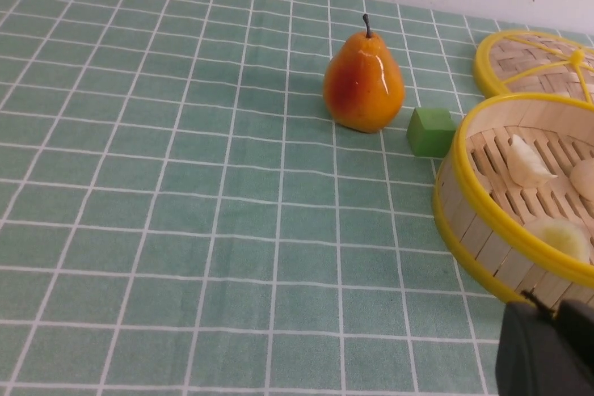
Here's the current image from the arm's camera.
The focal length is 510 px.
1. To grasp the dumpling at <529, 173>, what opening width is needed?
About 0.042 m.
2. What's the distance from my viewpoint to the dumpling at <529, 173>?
Its depth is about 0.436 m.
